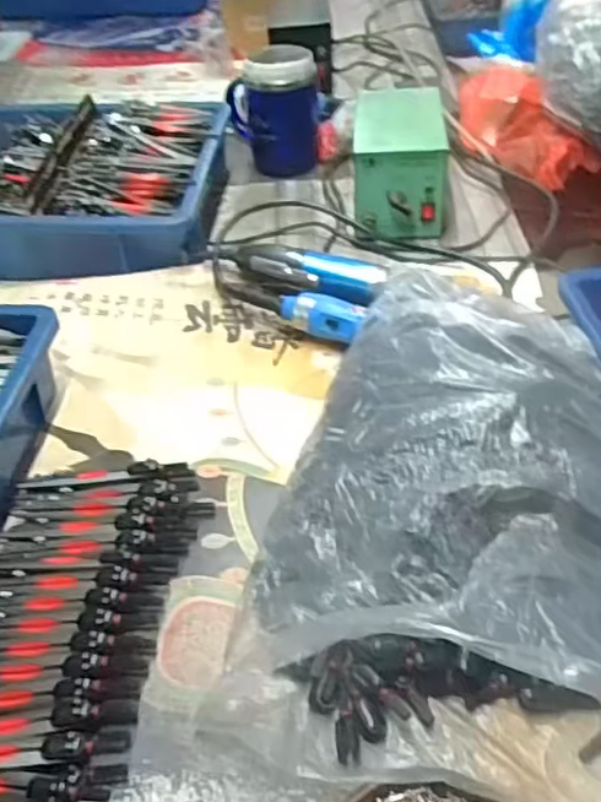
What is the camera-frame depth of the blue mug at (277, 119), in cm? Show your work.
Opposite edges: (271, 45), (271, 178)
Actual size across the line of sight: about 15.7 cm
Size in pixels = 178 - 45 = 133 px
Focal length: about 750 px
Distance from the camera = focal length * actual size / size in pixels = 750 * 15.7 / 133 = 88.5 cm
